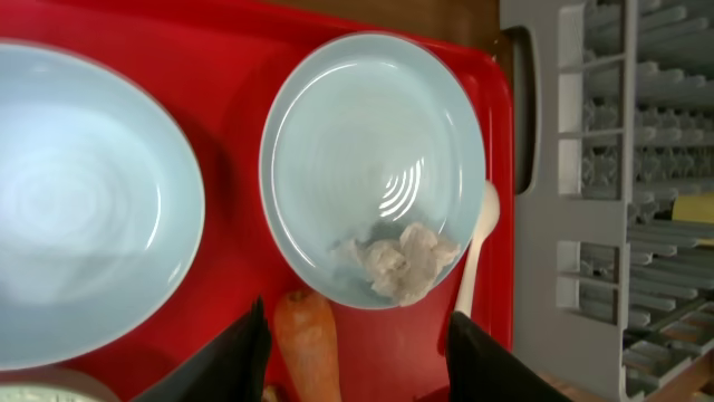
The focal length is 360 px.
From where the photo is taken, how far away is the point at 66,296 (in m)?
0.17

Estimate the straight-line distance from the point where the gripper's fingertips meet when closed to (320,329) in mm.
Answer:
124

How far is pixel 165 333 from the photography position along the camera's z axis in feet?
0.66

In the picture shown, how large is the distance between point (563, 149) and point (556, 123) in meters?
0.02

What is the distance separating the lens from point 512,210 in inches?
12.65

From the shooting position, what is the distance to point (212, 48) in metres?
0.21

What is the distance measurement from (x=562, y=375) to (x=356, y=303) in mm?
200

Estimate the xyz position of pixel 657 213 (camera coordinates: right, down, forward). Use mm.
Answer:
(399, 15, 476)

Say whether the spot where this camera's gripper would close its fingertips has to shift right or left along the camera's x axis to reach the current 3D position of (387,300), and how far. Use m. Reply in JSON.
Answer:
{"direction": "right", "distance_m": 0.022}

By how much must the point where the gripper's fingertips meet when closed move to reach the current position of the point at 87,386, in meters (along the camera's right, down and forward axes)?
(-0.116, 0.046, 0.060)

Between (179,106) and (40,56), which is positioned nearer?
(40,56)

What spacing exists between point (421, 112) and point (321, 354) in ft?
0.61

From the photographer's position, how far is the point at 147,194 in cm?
19.1

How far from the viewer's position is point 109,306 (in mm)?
165

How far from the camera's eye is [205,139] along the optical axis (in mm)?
207

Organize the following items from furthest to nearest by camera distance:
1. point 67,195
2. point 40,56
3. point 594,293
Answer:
point 594,293, point 67,195, point 40,56

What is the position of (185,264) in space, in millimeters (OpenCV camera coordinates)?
(-77, 28, 161)

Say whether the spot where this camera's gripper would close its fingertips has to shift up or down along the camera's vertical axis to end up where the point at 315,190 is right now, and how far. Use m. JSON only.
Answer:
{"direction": "up", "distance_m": 0.042}

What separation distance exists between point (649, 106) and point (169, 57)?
1.713ft

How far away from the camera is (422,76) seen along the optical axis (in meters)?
0.27

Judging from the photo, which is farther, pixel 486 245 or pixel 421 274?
pixel 486 245

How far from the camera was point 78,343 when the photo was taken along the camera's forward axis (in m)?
0.15

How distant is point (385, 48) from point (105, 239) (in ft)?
0.66

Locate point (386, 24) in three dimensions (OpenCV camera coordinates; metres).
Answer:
(0.021, -0.132, 0.268)

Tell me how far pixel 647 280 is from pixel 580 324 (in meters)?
0.16

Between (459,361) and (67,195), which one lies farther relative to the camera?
(67,195)

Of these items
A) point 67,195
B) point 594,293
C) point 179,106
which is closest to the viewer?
point 67,195
